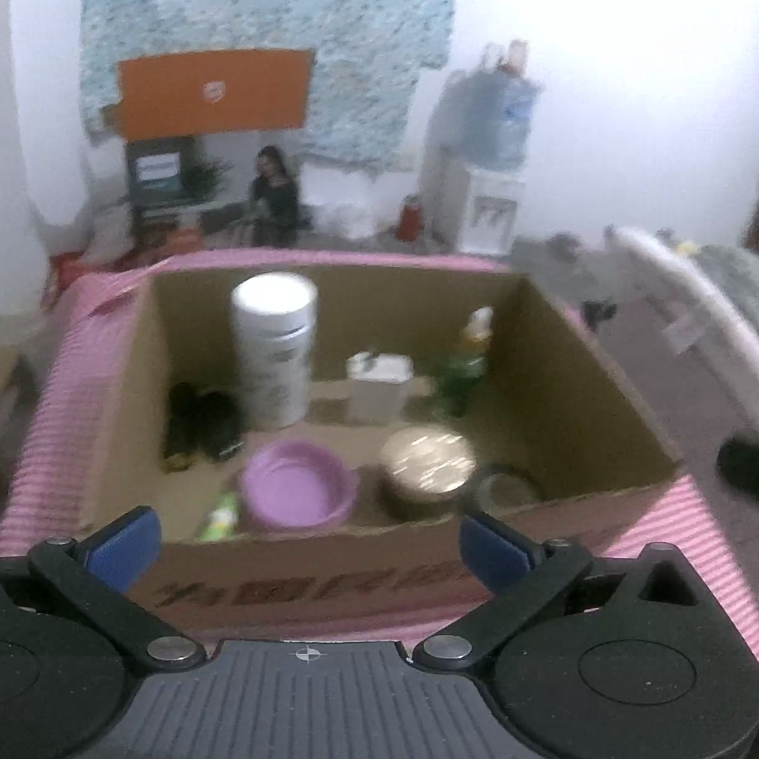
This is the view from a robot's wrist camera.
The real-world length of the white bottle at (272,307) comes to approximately 11 cm.
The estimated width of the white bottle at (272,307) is 5 cm.
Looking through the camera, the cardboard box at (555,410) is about 32 cm away.
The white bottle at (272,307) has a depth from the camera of 29 cm.
